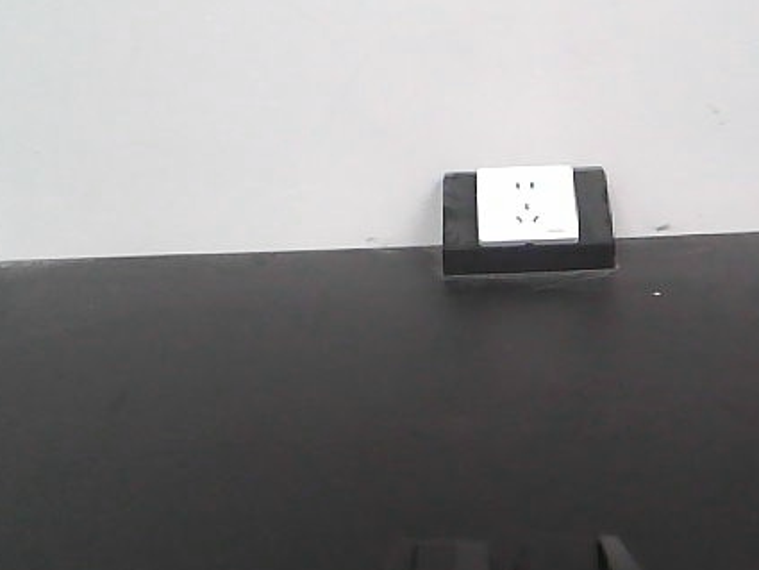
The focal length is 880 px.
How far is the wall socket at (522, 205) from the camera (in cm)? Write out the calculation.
True size ≈ 8.5 cm
Opposite edges: (477, 207), (575, 203)
Apparent size = √((575 − 477)² + (207 − 203)²) = 98 px
Depth = focal length × true size ÷ apparent size = 880 × 8.5 ÷ 98 = 76.3 cm
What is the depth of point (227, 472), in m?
0.473
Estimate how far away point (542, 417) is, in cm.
51.9
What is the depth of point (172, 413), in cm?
54.0
